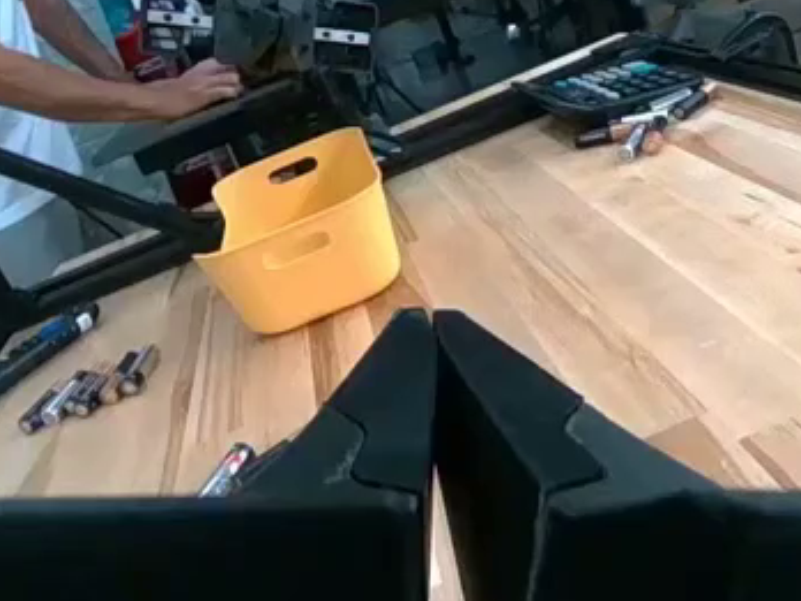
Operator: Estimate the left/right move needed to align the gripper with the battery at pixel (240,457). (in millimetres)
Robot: Left 81 millimetres
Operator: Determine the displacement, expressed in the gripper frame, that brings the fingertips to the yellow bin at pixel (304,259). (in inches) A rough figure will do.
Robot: Left 2 inches, down 6 inches, forward 15 inches
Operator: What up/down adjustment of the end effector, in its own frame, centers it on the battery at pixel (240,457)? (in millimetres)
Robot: Down 211 millimetres
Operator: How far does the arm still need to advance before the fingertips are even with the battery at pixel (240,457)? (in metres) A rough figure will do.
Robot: 0.24 metres
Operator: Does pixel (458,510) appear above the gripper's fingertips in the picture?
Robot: No
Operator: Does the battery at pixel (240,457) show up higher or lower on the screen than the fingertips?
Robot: Lower
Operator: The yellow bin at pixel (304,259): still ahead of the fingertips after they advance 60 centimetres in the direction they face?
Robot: No
